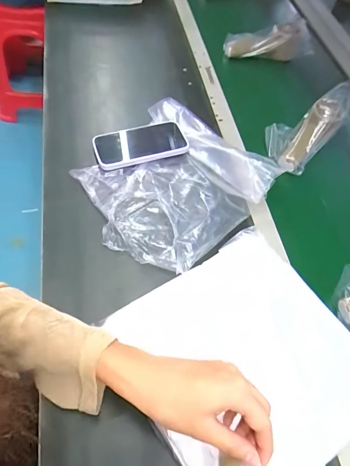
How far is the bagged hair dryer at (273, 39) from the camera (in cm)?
72.9
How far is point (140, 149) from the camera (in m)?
0.57
